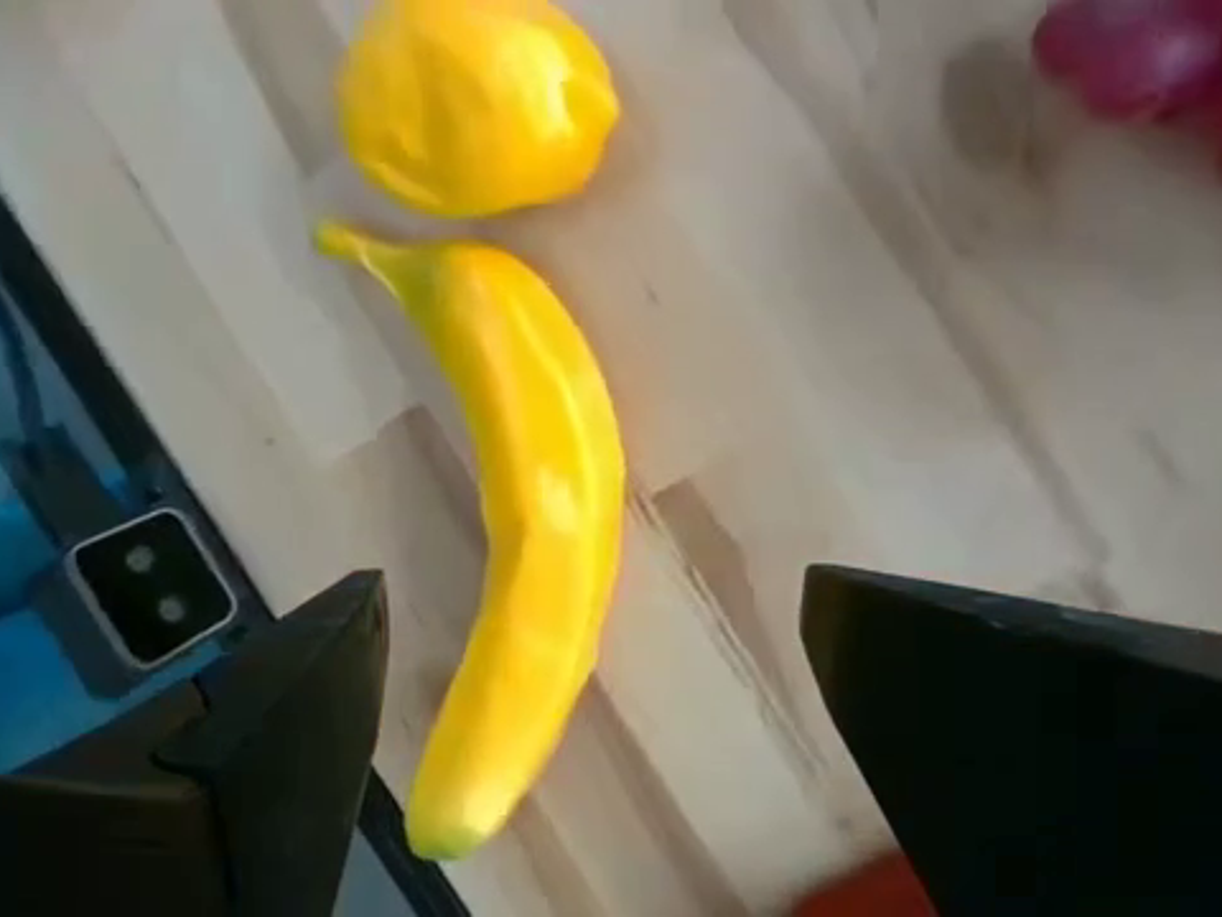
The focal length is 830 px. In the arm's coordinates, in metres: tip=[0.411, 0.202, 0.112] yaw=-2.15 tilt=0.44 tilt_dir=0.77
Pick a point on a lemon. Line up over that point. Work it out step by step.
Lemon: pixel (467, 103)
Going straight down, the gripper lands at: (751, 427)
Error right in the image: about -0.053 m
Error up in the image: about 0.073 m
Image right, in the arm's axes = (cos(yaw), sin(yaw)) = (cos(-2.15), sin(-2.15)) = (-0.547, -0.837)
Image up, in the arm's axes = (-sin(yaw), cos(yaw)) = (0.837, -0.547)
Move = error right * image right + error up * image up = -0.053 * (-0.547, -0.837) + 0.073 * (0.837, -0.547) = (0.090, 0.004) m
Target = tip + move = (0.411, 0.202) + (0.090, 0.004) = (0.501, 0.206) m
Distance to move = sqrt(0.090^2 + 0.004^2) = 0.090 m
Lined up before the move (within 0.02 m)? 0.090 >= 0.02, so no
